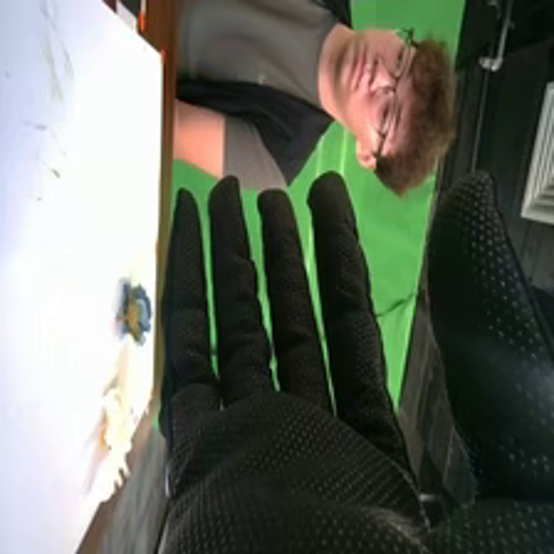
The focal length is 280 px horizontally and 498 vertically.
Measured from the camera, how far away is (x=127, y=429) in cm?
30.7

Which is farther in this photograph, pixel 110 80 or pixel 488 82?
pixel 488 82

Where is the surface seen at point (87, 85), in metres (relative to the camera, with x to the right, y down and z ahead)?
(-0.165, -0.092, 0.238)

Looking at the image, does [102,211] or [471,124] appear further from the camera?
[471,124]

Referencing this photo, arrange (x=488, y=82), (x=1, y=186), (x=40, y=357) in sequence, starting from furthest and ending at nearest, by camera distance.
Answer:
(x=488, y=82), (x=40, y=357), (x=1, y=186)

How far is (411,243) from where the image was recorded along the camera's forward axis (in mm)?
1502

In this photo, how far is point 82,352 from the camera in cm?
25.8

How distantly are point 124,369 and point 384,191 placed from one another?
1.387 m

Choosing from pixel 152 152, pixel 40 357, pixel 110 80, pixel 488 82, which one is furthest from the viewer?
pixel 488 82

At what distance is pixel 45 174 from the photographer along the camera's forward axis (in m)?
0.200

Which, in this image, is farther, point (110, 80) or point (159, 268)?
point (159, 268)

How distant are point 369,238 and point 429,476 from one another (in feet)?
5.803

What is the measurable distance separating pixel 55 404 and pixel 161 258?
0.236 metres

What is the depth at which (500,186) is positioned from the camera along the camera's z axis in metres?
2.125

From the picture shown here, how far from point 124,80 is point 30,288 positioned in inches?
6.35

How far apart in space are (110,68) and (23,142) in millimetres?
110

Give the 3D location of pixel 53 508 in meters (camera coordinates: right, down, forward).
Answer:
(-0.190, 0.110, 0.233)

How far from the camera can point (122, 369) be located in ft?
1.108

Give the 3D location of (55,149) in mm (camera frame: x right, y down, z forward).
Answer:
(-168, -53, 208)

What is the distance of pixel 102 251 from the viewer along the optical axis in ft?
0.913

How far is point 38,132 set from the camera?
19.1 centimetres

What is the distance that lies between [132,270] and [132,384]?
8.8cm

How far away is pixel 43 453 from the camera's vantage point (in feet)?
0.712
